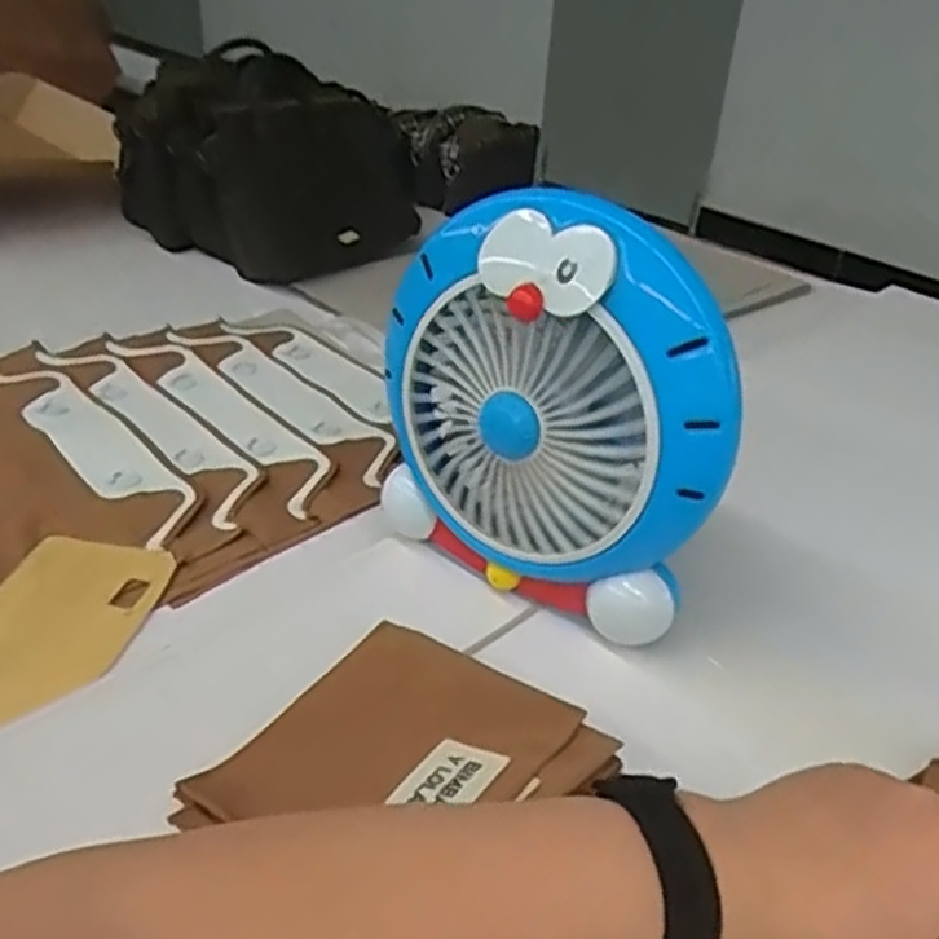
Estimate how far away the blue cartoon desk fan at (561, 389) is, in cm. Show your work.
Edges: (601, 199), (604, 639)
Actual size ≈ 27.9 cm
Size in the image = sqrt((604 - 601)^2 + (639 - 199)^2) = 440 px
Focal length ≈ 970 px
Distance = focal length * actual size / size in the image = 970 * 27.9 / 440 = 61.5 cm
